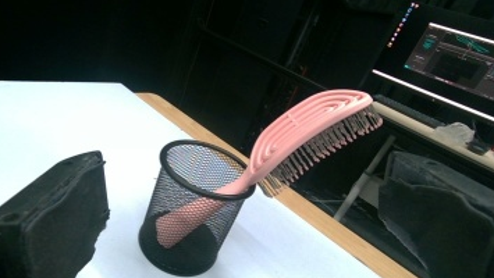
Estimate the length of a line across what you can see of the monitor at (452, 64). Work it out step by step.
True size ≈ 36.8 cm
Opposite edges: (441, 102), (469, 15)
Size in the image = √((469 − 441)² + (102 − 15)²) = 91 px
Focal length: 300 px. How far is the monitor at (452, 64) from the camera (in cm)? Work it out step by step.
Depth = focal length × true size / size in the image = 300 × 36.8 / 91 = 121.3 cm
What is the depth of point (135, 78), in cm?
147.7
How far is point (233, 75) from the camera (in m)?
1.485
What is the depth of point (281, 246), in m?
0.366
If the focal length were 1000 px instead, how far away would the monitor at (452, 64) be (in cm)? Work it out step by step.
Depth = focal length × true size / size in the image = 1000 × 36.8 / 91 = 404.4 cm
